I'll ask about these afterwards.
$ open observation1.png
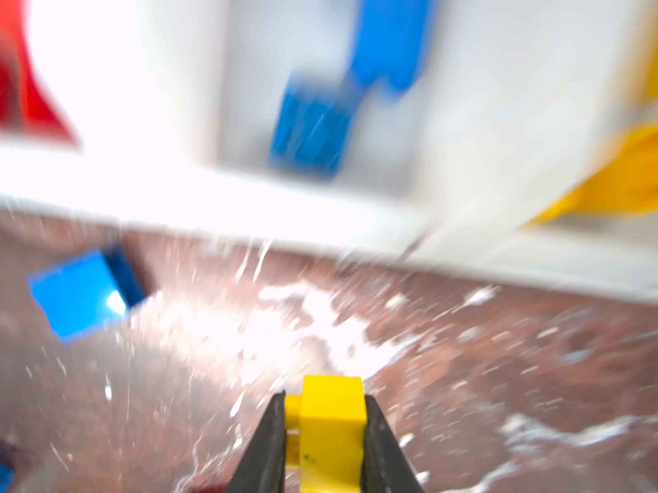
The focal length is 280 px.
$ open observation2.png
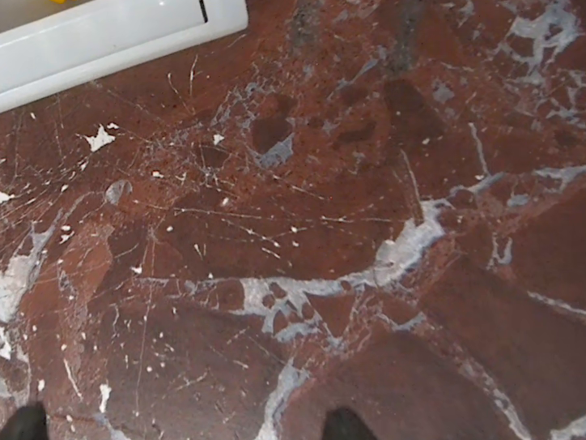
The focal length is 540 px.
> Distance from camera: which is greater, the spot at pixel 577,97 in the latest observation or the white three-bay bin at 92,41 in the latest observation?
the spot at pixel 577,97 in the latest observation
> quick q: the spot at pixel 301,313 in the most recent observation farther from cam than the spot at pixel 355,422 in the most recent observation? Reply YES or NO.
YES
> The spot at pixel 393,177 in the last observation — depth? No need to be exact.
24 cm
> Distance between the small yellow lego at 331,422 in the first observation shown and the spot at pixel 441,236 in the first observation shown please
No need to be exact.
7 cm
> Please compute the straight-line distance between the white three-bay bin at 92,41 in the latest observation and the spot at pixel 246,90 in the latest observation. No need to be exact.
7 cm
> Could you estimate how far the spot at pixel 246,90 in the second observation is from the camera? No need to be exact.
23 cm
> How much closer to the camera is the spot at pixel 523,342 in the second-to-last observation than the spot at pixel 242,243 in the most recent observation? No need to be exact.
6 cm
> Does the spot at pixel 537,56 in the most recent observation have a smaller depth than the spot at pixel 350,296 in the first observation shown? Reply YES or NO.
NO
